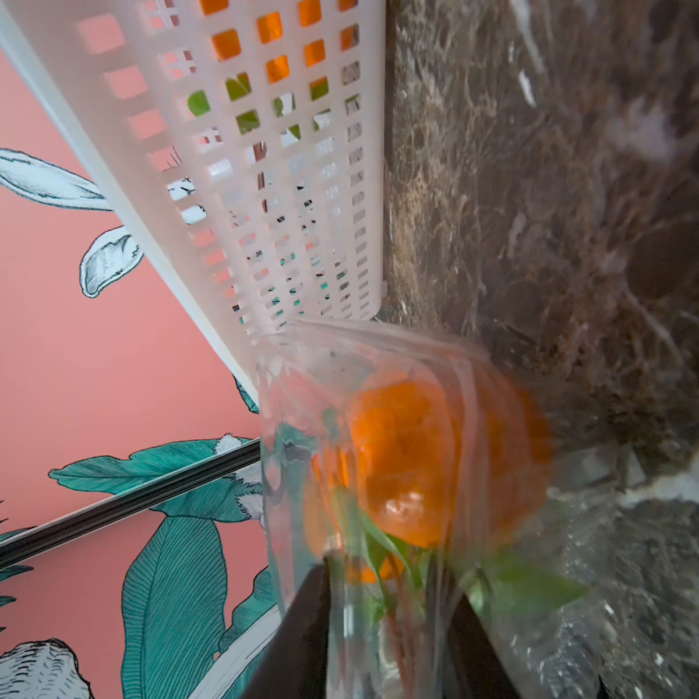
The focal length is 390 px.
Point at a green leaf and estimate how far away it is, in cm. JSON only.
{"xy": [173, 595], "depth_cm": 71.8}
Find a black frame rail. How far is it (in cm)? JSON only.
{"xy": [157, 491], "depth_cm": 80.3}
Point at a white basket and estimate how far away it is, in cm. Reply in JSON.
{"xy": [122, 69], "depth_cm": 9.5}
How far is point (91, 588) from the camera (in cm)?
73.4
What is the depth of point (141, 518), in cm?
79.6
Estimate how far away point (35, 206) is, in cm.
37.6
